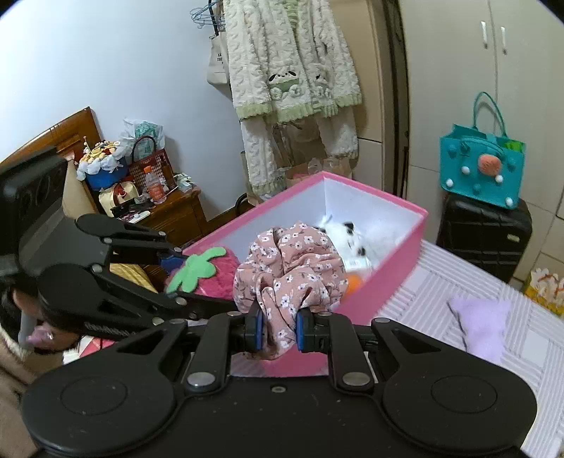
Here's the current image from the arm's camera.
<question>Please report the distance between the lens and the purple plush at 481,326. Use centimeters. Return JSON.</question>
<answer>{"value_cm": 25.4}</answer>
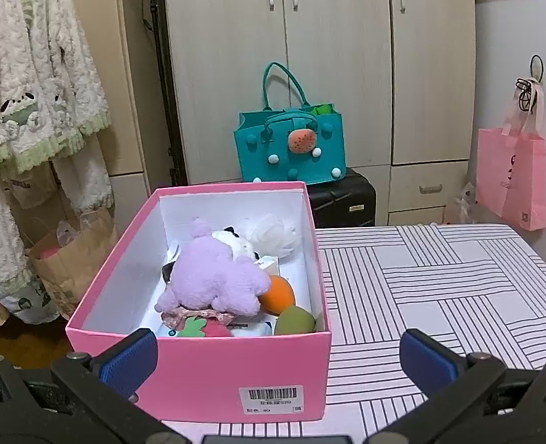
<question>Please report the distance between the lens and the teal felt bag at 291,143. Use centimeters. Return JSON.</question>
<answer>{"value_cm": 100.6}</answer>
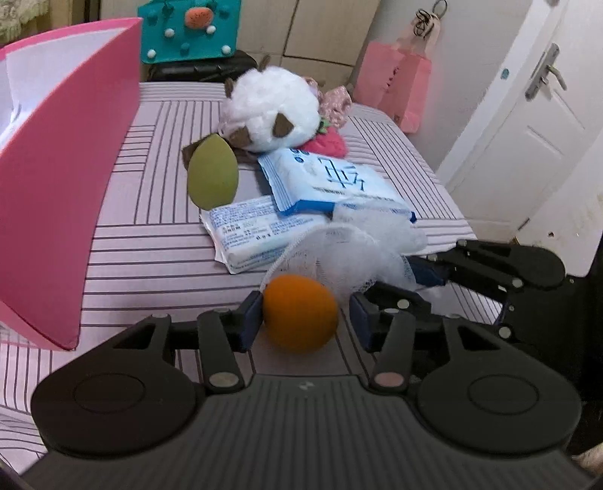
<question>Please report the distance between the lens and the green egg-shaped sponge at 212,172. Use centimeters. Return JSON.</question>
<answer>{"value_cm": 19.5}</answer>
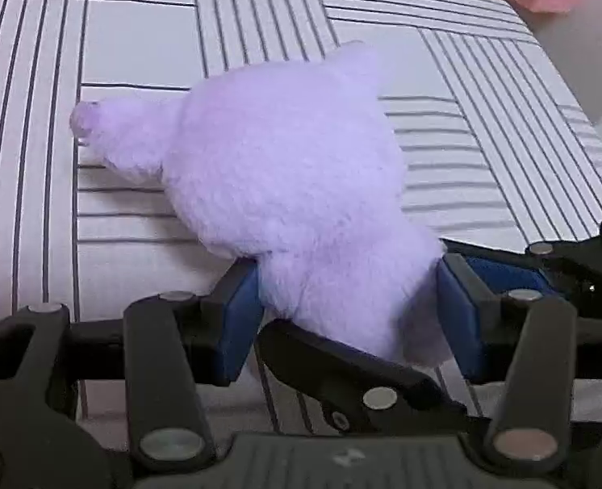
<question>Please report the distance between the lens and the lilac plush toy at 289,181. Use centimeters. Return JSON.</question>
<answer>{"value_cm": 15.3}</answer>
